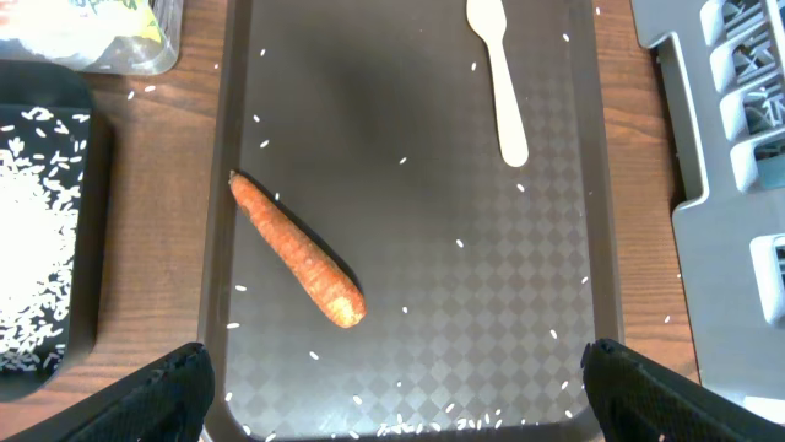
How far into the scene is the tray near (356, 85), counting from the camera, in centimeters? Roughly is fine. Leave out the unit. 31
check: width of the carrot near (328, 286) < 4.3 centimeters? yep
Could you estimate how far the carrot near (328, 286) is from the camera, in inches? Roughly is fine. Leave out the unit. 10
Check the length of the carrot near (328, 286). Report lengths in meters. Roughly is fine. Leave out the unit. 0.13
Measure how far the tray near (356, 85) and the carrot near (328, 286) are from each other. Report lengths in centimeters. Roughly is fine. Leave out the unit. 16
